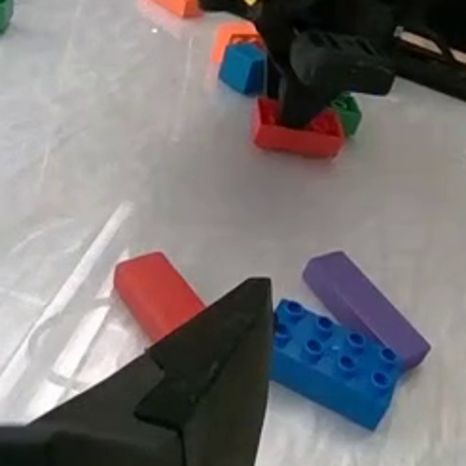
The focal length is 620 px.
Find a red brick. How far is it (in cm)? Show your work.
Pixel: (300, 139)
Endpoints: (253, 121), (346, 137)
Span in the image = √((346 - 253)² + (137 - 121)²) = 94 px
Physical span ≈ 7.1 cm
Depth = focal length · physical span / span in the image = 620 · 7.1 / 94 = 46.8 cm
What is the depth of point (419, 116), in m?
0.581
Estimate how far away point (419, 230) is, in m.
0.420
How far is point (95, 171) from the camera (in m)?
0.362
